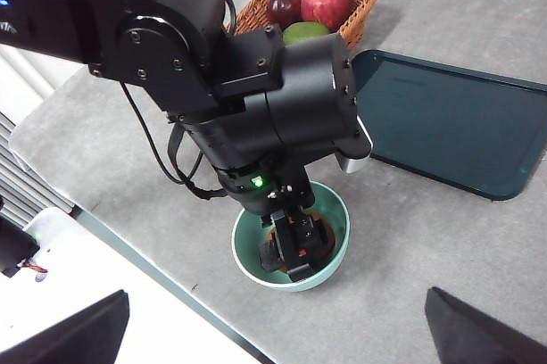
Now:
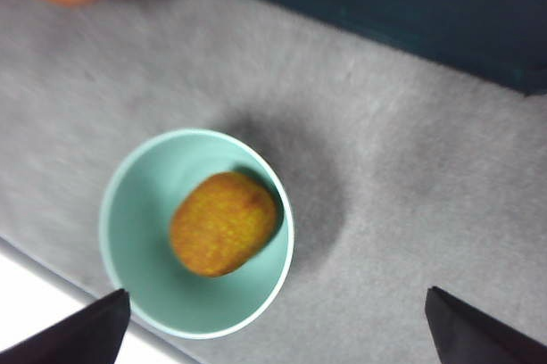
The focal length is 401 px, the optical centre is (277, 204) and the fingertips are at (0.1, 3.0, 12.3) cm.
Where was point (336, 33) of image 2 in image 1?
[383, 163]
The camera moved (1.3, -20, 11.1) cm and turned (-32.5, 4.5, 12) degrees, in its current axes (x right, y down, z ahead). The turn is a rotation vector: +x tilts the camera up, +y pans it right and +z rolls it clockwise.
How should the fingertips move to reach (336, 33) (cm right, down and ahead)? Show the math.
Same point in image 1: (383, 163)
Lens distortion: small
Corrected for the turn = (383, 163) rotated by (32.5, -4.5, -12) degrees = (332, -134)
Disparity in y = -134 − 33 = -167 px
Pixels from centre = -134 − 204 = -338 px
Depth = (focal length × move down − pixels from centre × move ahead) ÷ disparity = (401 × (-20) − (-338) × 11.1) ÷ (-167) = (-8020 − (-3751.8)) ÷ (-167) = -4268.2 ÷ (-167) = 25.6 cm
Right of the camera = (x − centre x) × depth ÷ focal length = (336 − 277) × 25.6 ÷ 401 = 3.8 cm
Down from the camera = (y − centre y) × depth ÷ focal length = (33 − 204) × 25.6 ÷ 401 = -10.9 cm
From the fingertips = (right, down, depth) − fingertips = (3.8, -10.9, 25.6) − (0.1, 3.0, 12.3) = (3.7, -13.9, 13.3) cm
Between the fingers? no
